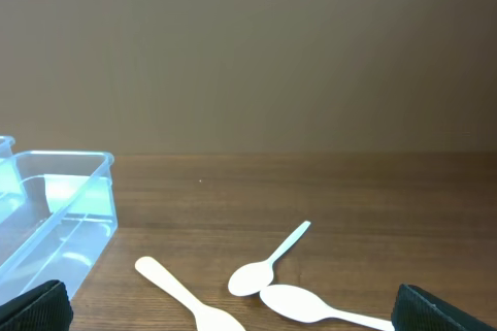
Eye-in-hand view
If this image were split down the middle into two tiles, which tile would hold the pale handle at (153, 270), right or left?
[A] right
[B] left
B
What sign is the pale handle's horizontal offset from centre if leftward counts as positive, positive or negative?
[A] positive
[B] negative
A
